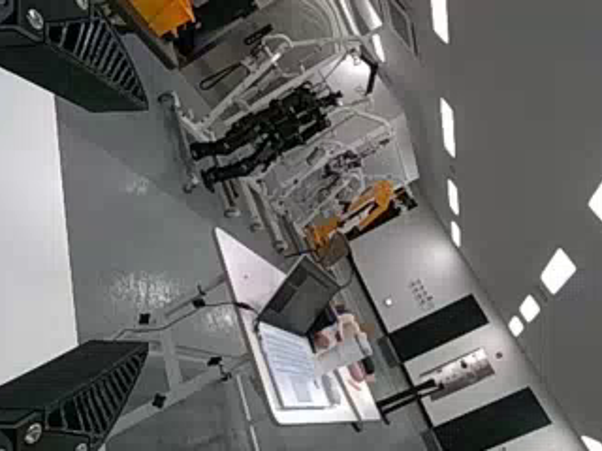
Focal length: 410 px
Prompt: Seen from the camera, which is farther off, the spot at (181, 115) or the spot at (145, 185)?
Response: The spot at (181, 115) is further away.

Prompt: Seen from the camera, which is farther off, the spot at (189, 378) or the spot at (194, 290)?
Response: The spot at (189, 378) is further away.

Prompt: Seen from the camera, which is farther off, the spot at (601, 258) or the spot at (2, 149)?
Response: The spot at (601, 258) is further away.

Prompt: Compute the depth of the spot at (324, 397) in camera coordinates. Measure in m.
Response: It's 1.34 m away.

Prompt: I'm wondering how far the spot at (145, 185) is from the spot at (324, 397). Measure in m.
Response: Roughly 1.85 m.

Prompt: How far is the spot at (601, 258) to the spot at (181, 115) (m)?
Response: Somewhere around 3.91 m.

